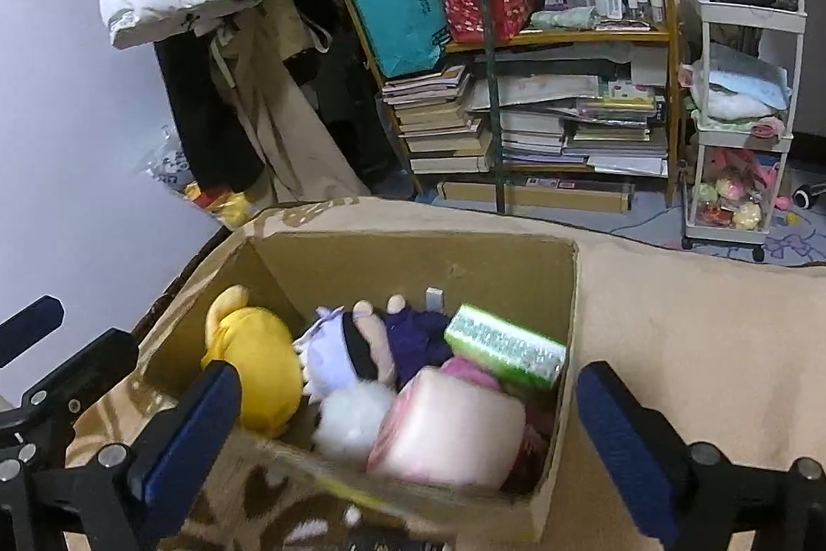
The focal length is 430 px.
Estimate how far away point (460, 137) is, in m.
0.999
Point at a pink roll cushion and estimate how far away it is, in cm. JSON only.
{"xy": [446, 437], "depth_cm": 15.7}
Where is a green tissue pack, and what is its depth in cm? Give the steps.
Location: (504, 343)
Opposite edges: (493, 374), (514, 325)
Apparent size = √((514 - 493)² + (374 - 325)²) = 53 px
True size ≈ 3.2 cm
Distance = focal length × true size / apparent size = 430 × 3.2 / 53 = 26.0 cm
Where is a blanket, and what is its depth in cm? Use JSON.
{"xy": [720, 340], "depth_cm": 24.7}
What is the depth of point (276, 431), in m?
0.279
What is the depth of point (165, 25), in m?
0.636
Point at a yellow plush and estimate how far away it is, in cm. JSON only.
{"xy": [259, 360], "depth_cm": 26.9}
